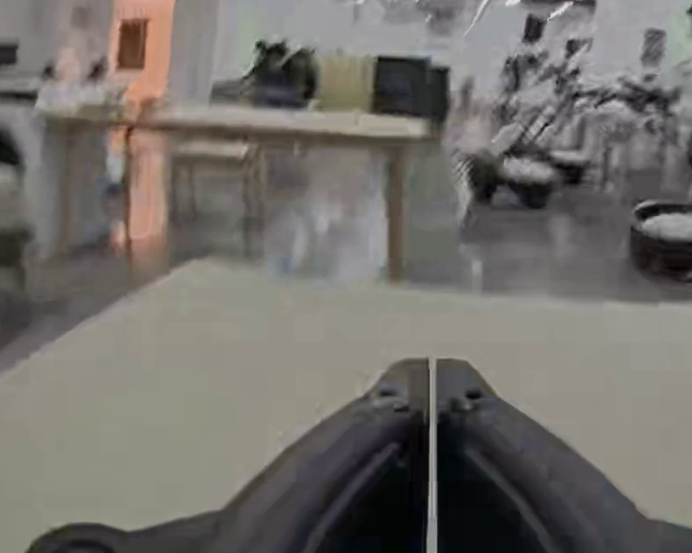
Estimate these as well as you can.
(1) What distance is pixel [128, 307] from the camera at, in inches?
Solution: 39.4 in
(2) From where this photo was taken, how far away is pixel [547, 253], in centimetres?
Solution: 281.3 cm
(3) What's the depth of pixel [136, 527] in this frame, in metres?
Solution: 0.494 m
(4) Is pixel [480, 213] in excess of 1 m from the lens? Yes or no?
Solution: yes
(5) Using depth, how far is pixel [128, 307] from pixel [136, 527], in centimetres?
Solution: 58.9 cm
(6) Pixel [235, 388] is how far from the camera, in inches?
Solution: 30.4 in
